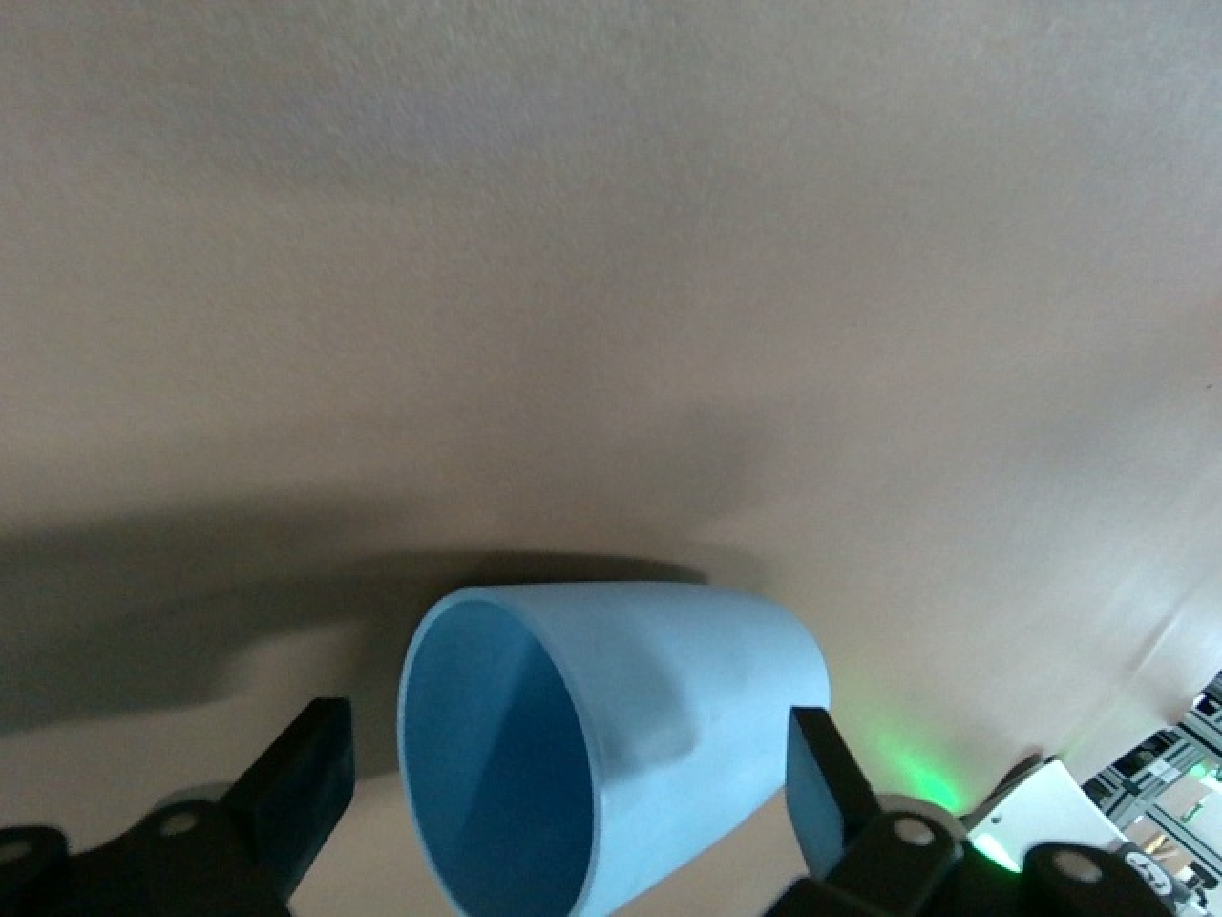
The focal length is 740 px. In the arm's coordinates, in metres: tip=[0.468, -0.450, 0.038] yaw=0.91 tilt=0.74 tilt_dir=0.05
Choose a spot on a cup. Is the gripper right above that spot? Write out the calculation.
Cup: at (669, 709)
Where the gripper would land: (570, 746)
Gap right in the image ≈ 0.018 m
Gap up in the image ≈ 0.014 m
Image right, in the arm's axes = (cos(yaw), sin(yaw)) = (cos(0.91), sin(0.91)) = (0.614, 0.790)
Image up, in the arm's axes = (-sin(yaw), cos(yaw)) = (-0.790, 0.614)
Move = gap right × image right + gap up × image up = 0.018 × (0.614, 0.790) + 0.014 × (-0.790, 0.614) = (0.000, 0.023) m
Goal = tip + move = (0.468, -0.450) + (0.000, 0.023) = (0.468, -0.427) m
Length of the move = √(0.000² + 0.023²) = 0.023 m
Lined up (within 0.02 m)? 0.023 ≥ 0.02, so no
